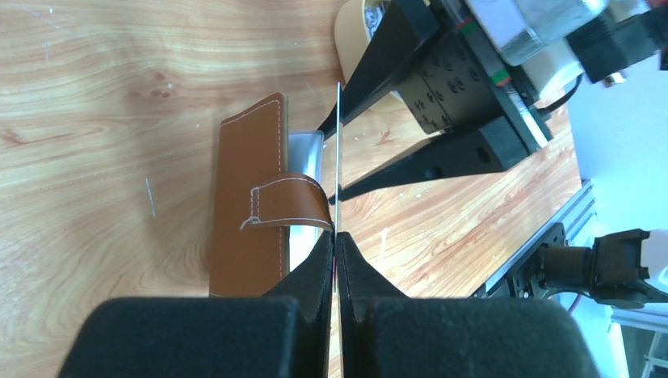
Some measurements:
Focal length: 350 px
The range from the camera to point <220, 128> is 9.1 in.
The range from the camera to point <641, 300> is 15.7 in.
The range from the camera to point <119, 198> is 7.7 in.
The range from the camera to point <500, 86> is 5.5 in.
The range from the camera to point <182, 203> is 8.5 in.
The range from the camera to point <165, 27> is 8.5 in.
